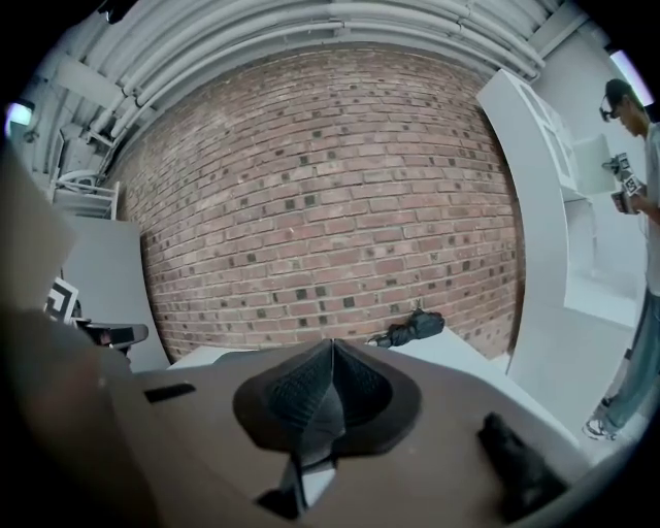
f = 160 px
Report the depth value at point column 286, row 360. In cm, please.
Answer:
Looks like 7.4 cm.
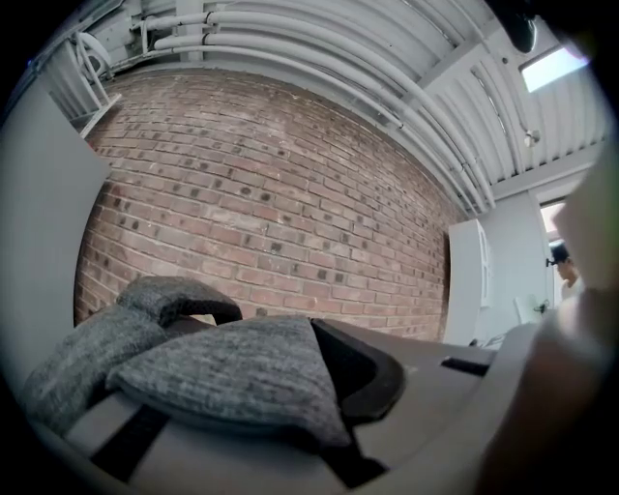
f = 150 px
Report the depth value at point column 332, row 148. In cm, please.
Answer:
Looks like 69.3 cm.
